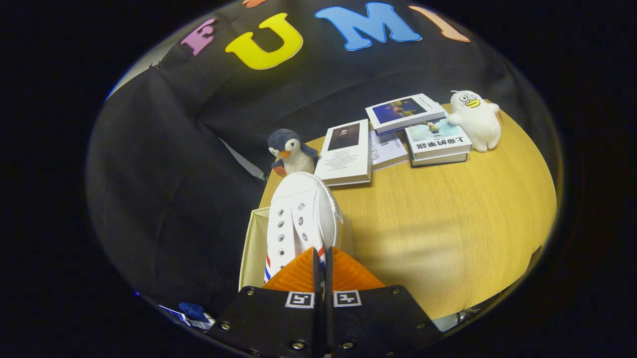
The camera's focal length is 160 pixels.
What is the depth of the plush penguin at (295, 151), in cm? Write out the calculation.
Real size: about 15.2 cm
Opposite edges: (269, 151), (317, 151)
Size in the image = 317 - 269 = 48 px
Distance from the camera = focal length * real size / size in the image = 160 * 15.2 / 48 = 50.7 cm
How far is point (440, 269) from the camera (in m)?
0.23
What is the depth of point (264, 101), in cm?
67.4
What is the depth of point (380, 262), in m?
0.32
